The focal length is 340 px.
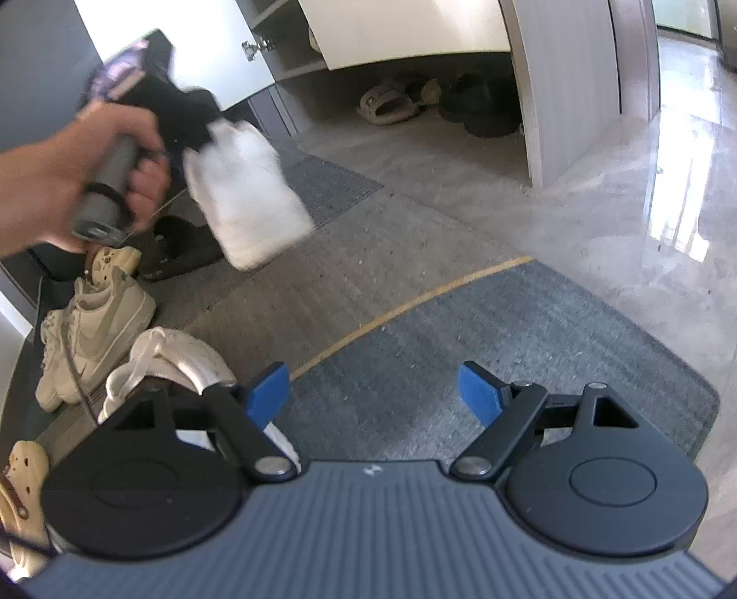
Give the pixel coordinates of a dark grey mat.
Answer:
(507, 350)

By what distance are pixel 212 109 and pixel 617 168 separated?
0.479 metres

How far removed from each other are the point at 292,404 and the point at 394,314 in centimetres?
12.4

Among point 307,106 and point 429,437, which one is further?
point 307,106

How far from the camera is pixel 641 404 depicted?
177mm

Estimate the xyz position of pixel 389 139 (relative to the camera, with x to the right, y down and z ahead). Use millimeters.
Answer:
(28, -296, 636)

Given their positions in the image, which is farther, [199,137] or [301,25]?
[301,25]

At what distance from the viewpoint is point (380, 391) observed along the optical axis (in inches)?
10.44

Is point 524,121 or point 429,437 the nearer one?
point 429,437

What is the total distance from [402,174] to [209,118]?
0.334 meters

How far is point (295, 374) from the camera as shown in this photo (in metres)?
0.306

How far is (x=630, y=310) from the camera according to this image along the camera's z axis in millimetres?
231

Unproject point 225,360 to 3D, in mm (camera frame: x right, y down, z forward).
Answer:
(-166, 79, 348)

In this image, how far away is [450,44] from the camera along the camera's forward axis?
1.054 feet

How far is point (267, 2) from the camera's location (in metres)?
0.645

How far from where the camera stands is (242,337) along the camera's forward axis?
0.367 m

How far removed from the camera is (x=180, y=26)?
1.869 ft

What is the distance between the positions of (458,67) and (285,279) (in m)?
0.609
